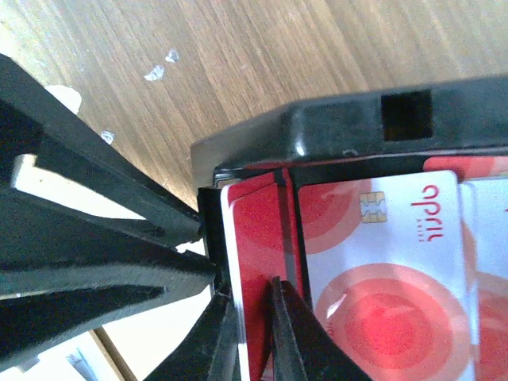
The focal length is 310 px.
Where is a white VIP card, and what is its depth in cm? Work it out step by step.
Position in the image: (383, 236)
Edge pixels: (311, 291), (464, 274)
Size in pixels = sqrt((464 - 311)^2 + (291 - 274)^2) = 154 px
Actual size: about 5.3 cm
Distance = focal length * actual size / size in pixels = 310 * 5.3 / 154 = 10.7 cm
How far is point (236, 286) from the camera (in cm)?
7.9
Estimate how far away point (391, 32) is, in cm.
11.3
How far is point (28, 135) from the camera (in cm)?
7.6
